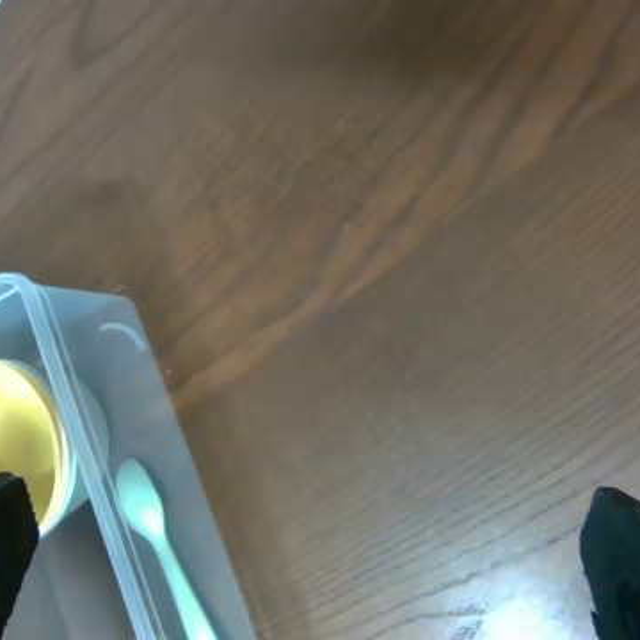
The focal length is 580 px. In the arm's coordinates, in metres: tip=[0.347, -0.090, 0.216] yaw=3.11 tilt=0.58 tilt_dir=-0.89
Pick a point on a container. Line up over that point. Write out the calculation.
Container: pixel (63, 329)
Spot straight below the gripper: (474, 384)
Error right in the image ≈ -0.198 m
Error up in the image ≈ 0.028 m
Image right, in the arm's axes = (cos(yaw), sin(yaw)) = (cos(3.11), sin(3.11)) = (-1.000, 0.032)
Image up, in the arm's axes = (-sin(yaw), cos(yaw)) = (-0.032, -1.000)
Move = error right * image right + error up * image up = -0.198 * (-1.000, 0.032) + 0.028 * (-0.032, -1.000) = (0.197, -0.034) m
Goal = tip + move = (0.347, -0.090) + (0.197, -0.034) = (0.544, -0.124) m
Distance to move = sqrt(0.197^2 + (-0.034)^2) = 0.200 m
Lined up to begin with (within 0.02 m)? 0.200 >= 0.02, so no
